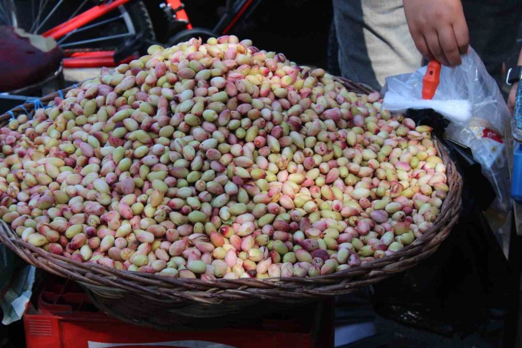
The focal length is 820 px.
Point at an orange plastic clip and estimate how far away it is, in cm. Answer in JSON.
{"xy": [431, 80], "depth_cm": 124.6}
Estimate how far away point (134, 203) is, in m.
1.11
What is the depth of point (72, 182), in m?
1.14
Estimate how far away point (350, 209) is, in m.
1.13
